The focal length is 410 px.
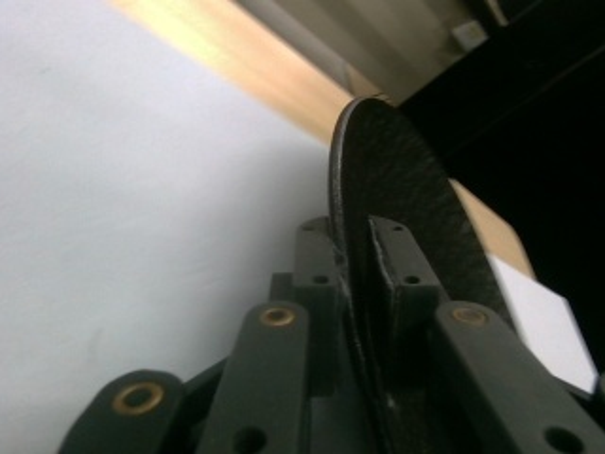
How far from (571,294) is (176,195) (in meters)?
1.119

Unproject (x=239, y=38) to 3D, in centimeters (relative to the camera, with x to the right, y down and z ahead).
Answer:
(-3.5, -10.3, 22.5)

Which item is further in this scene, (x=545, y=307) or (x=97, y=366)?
(x=545, y=307)

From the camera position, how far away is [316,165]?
183 millimetres

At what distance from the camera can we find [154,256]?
0.105m

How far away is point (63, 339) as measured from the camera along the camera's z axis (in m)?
0.082

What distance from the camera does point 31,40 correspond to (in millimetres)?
105

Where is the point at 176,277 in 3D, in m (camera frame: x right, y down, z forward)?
(-0.033, 0.013, 0.107)

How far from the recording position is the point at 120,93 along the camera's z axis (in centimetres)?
11.8

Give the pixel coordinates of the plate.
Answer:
(401, 207)

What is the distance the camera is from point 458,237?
22.6cm

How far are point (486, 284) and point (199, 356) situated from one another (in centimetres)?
17.7

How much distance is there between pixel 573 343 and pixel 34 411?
0.488 meters

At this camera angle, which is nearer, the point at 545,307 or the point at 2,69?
the point at 2,69

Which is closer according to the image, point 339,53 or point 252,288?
point 252,288

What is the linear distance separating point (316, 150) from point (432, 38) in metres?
1.536

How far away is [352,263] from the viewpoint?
0.096 metres

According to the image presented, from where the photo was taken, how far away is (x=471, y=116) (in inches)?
51.02
